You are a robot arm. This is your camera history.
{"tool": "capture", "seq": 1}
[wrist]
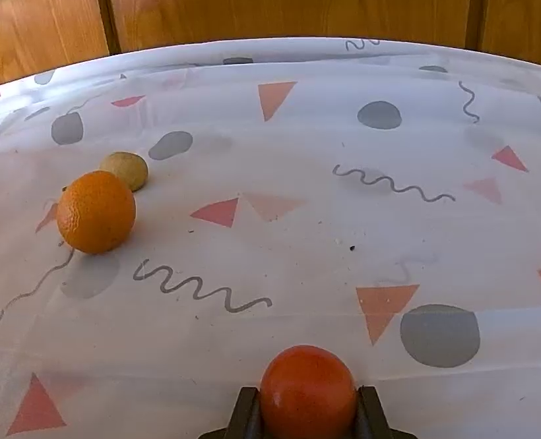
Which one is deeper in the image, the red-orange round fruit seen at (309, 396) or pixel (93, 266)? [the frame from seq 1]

pixel (93, 266)

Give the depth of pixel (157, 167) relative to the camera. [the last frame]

24.2 centimeters

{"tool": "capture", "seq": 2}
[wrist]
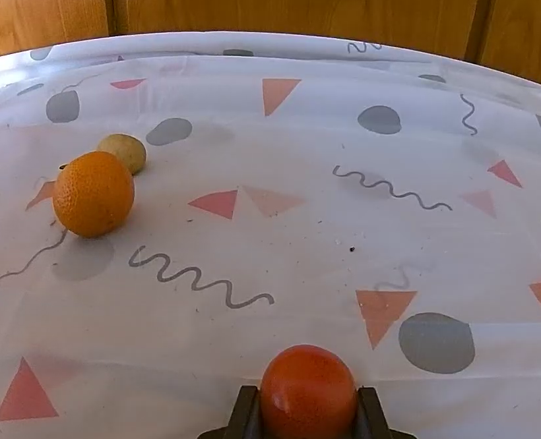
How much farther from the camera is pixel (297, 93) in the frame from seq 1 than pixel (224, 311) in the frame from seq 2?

11.8 centimeters

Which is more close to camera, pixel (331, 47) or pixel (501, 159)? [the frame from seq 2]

pixel (501, 159)

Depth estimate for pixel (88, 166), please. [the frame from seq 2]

16.6 centimeters

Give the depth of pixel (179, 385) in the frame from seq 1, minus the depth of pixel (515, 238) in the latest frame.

-6.0 centimeters

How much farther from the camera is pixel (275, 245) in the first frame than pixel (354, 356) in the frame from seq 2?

4.9 centimeters

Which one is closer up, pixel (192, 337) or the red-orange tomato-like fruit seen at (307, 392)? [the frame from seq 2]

the red-orange tomato-like fruit seen at (307, 392)

